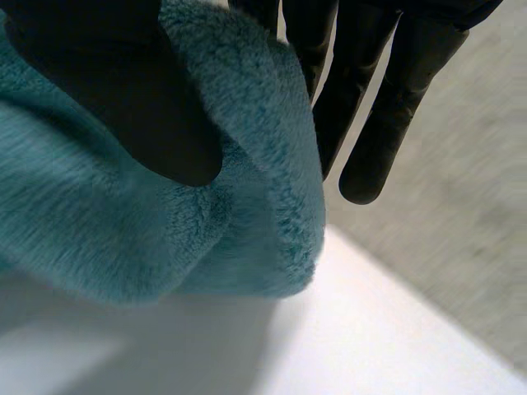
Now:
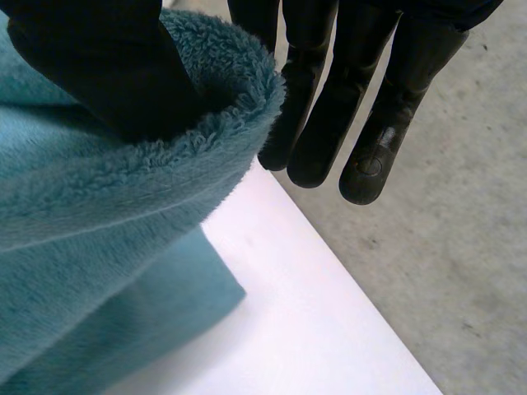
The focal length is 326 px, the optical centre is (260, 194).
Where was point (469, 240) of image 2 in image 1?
[458, 152]
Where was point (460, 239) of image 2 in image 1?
[448, 153]
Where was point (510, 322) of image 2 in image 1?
[525, 232]
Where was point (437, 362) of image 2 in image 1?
[457, 302]
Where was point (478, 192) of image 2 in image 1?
[454, 96]
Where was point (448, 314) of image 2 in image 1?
[455, 244]
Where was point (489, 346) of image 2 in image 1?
[509, 266]
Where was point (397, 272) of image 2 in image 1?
[387, 213]
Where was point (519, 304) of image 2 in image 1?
out of view
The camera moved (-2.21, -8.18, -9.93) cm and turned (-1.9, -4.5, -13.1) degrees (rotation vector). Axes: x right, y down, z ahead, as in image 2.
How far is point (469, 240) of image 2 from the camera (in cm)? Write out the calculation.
Same point in image 1: (458, 152)
Lens distortion: small
With the camera's turn undone = (458, 152) rotated by (1.9, 4.5, 13.1) degrees = (501, 190)
Parallax in y = 190 - 240 = -50 px
Pixels from centre = 190 - 194 = -4 px
Depth = (focal length · move down - pixels from centre · move ahead) / parallax = (326 · (-8.18) - (-4) · (-9.93)) / (-50) = (-2666.68 - 39.72) / (-50) = -2706.4 / (-50) = 54.1 cm
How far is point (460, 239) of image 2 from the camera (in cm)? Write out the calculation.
Same point in image 1: (448, 153)
Lens distortion: small
With the camera's turn undone = (448, 153) rotated by (1.9, 4.5, 13.1) degrees = (490, 189)
Parallax in y = 189 - 239 = -50 px
Pixels from centre = 189 - 194 = -5 px
Depth = (focal length · move down - pixels from centre · move ahead) / parallax = (326 · (-8.18) - (-5) · (-9.93)) / (-50) = (-2666.68 - 49.65) / (-50) = -2716.33 / (-50) = 54.3 cm
